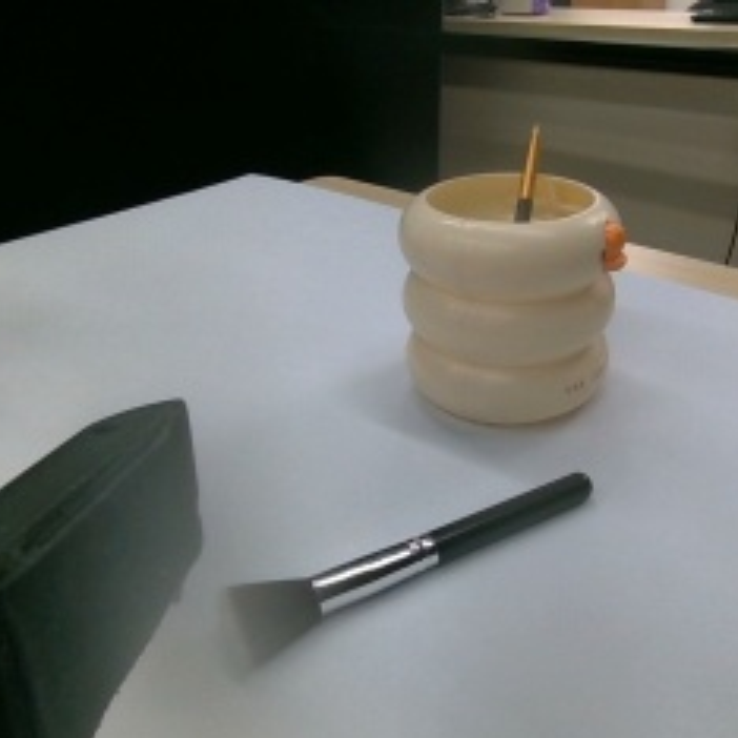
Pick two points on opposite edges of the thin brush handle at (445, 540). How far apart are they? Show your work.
Actual size ≈ 11.5 cm
Edges: (315, 597), (588, 479)
Apparent size = √((588 − 315)² + (597 − 479)²) = 297 px
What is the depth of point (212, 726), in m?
0.200
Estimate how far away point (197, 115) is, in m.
0.999
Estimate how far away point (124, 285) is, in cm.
47.4
